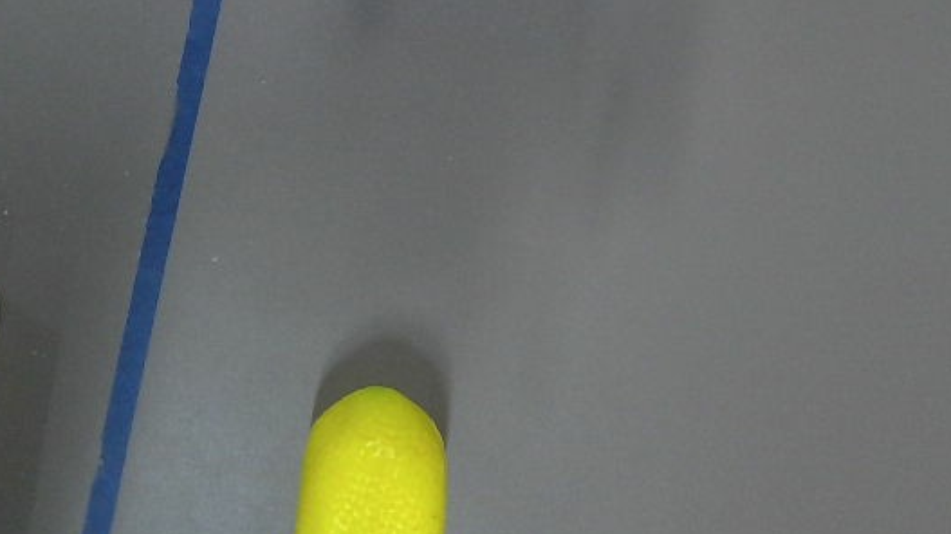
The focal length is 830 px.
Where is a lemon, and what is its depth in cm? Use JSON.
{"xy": [372, 491], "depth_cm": 27.7}
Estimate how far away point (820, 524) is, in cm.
33.2
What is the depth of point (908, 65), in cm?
33.1
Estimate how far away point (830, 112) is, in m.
0.329
